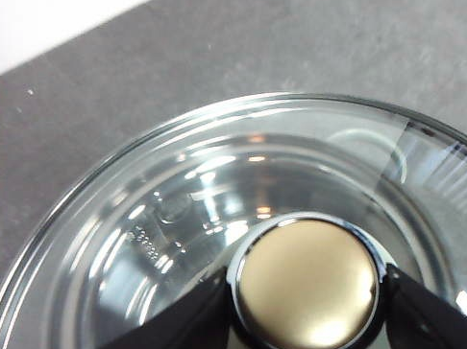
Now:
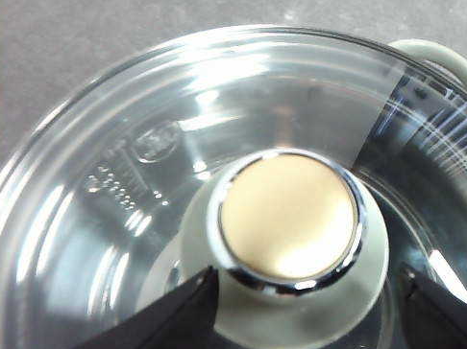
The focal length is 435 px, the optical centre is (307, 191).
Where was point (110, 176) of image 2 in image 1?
[143, 233]
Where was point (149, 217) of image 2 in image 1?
[172, 260]
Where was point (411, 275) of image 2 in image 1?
on the gripper
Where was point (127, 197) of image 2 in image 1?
[152, 249]
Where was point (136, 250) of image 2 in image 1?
[159, 286]
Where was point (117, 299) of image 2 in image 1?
[146, 322]
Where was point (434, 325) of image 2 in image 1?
on the gripper
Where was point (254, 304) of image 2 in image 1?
on the gripper
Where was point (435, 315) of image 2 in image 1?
on the gripper
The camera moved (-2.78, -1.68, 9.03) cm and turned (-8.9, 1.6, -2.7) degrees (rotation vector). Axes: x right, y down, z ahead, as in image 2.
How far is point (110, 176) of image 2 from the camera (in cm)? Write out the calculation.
Same point in image 1: (143, 233)
Lens distortion: small
Corrected for the turn = (143, 233) rotated by (8.9, -1.6, 2.7) degrees = (129, 157)
Disparity in x = 129 - 110 = 19 px
Pixels from centre = 129 - 307 = -178 px
Depth = (focal length · move right - pixels from centre · move ahead) / disparity = (435 · (-2.78) - (-178) · 9.03) / 19 = (-1209.3 - (-1607.34)) / 19 = 398.04 / 19 = 20.9 cm
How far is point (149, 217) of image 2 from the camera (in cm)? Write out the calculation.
Same point in image 1: (172, 260)
Lens distortion: small
Corrected for the turn = (172, 260) rotated by (8.9, -1.6, 2.7) degrees = (159, 186)
Disparity in y = 186 - 217 = -31 px
Pixels from centre = 186 - 191 = -5 px
Depth = (focal length · move down - pixels from centre · move ahead) / disparity = (435 · (-1.68) - (-5) · 9.03) / (-31) = (-730.8 - (-45.15)) / (-31) = -685.65 / (-31) = 22.1 cm
